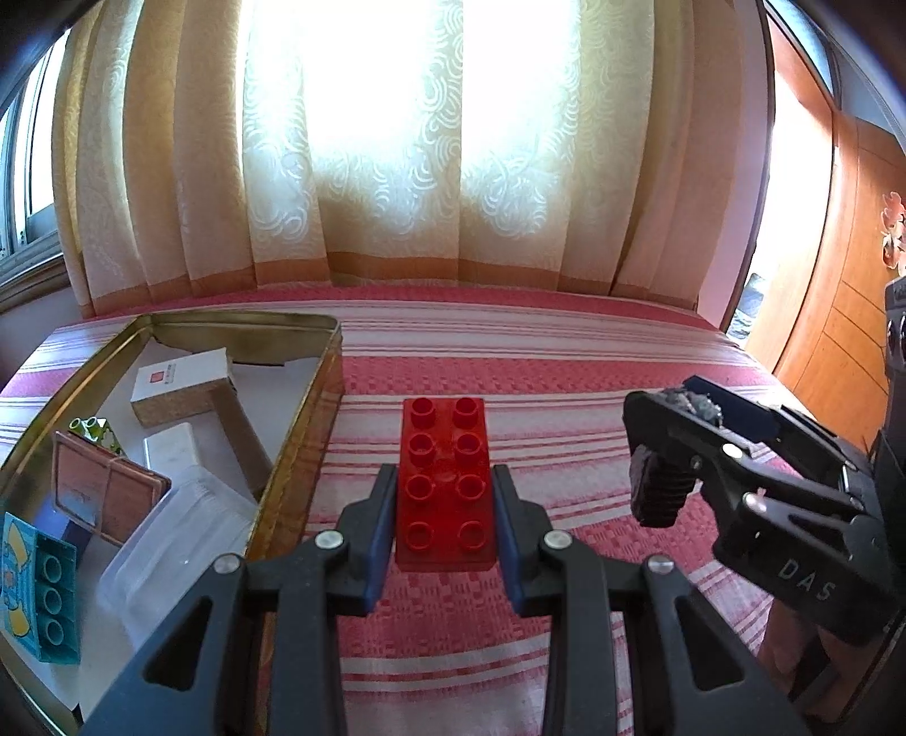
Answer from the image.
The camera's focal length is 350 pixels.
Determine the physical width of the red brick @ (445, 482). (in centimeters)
2.9 cm
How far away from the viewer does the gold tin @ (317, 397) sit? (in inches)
6.8 in
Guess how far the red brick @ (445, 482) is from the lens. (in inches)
4.2 in
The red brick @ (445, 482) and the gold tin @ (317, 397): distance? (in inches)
3.8 in
